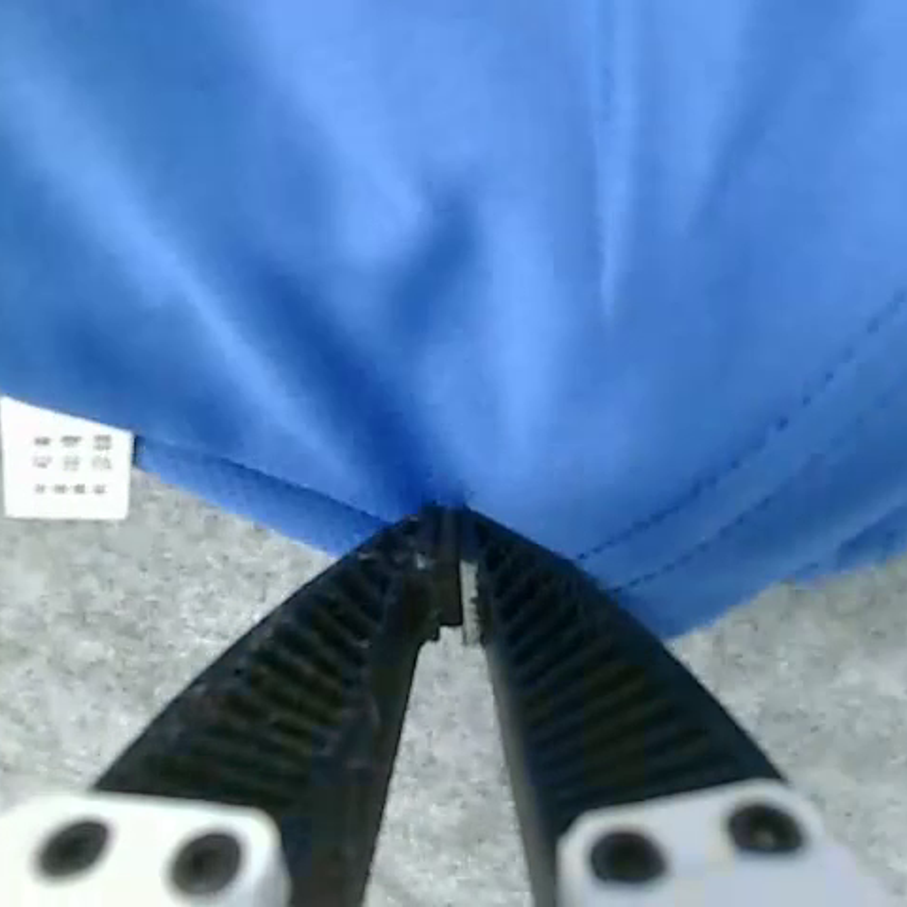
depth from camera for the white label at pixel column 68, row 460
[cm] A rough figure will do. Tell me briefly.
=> I'd say 13 cm.
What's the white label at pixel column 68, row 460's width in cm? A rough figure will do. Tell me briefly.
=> Best guess: 2 cm.
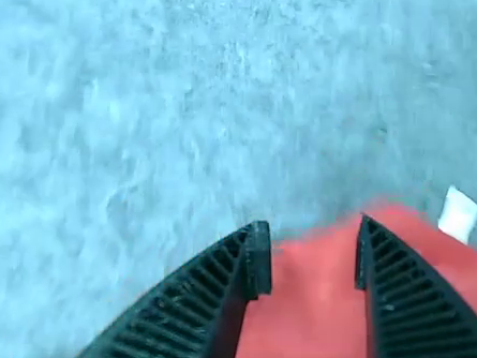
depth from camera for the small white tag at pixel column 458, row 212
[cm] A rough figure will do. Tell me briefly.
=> I'd say 17 cm.
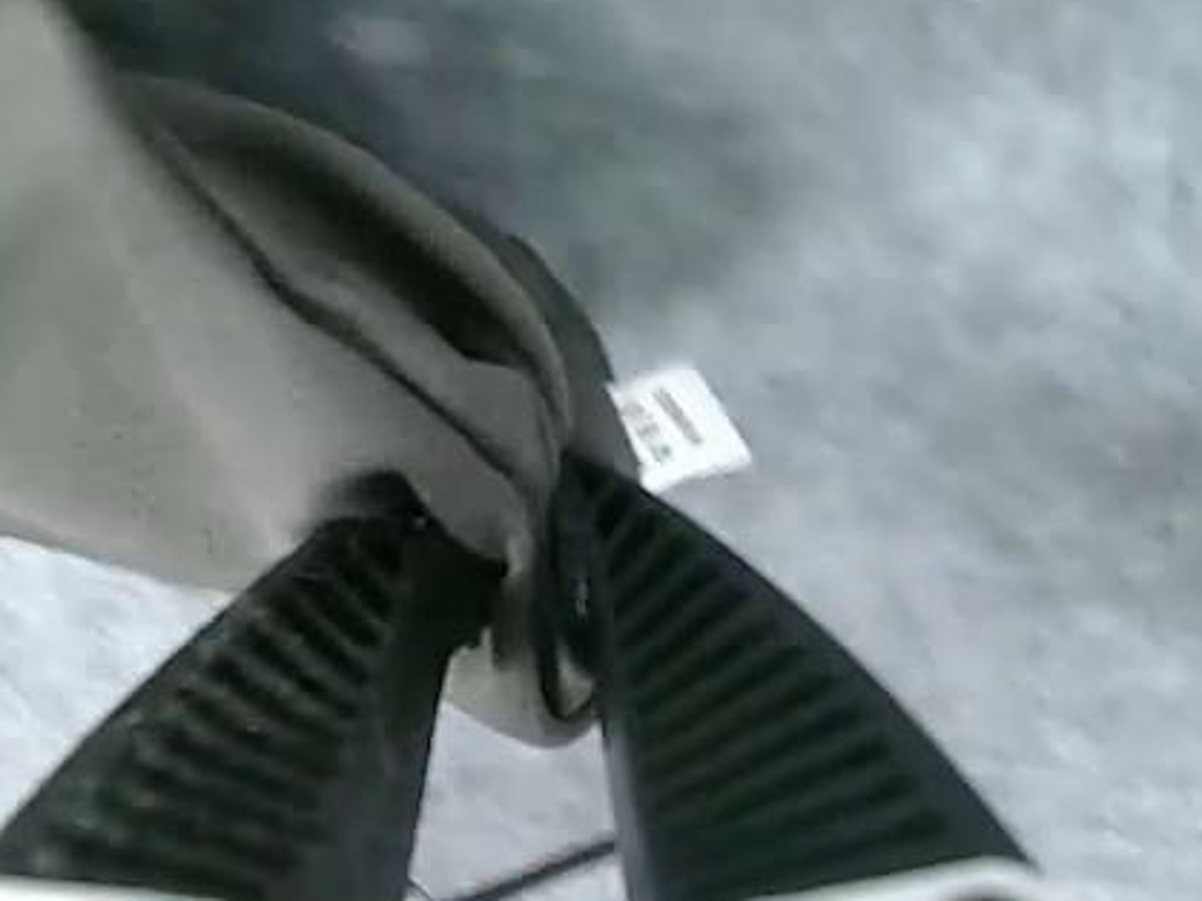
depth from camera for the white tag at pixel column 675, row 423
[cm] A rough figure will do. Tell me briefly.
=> I'd say 20 cm.
